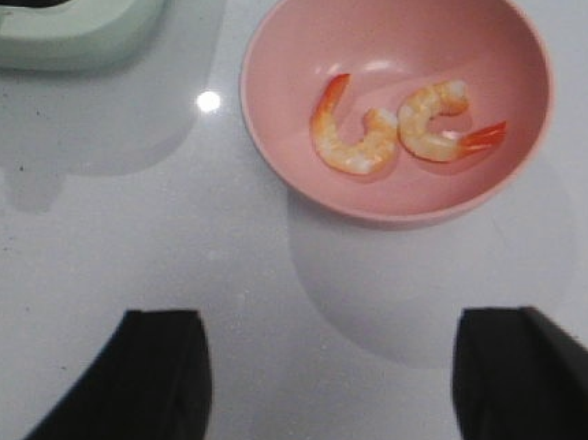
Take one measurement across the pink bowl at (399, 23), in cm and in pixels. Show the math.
Real span ~ 13.2 cm
Opposite edges: (261, 22), (529, 156)
Apparent span = sqrt((529 - 261)**2 + (156 - 22)**2) = 300 px
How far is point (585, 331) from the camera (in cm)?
30.3
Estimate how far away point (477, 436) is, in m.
0.098
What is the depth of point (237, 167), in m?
0.346
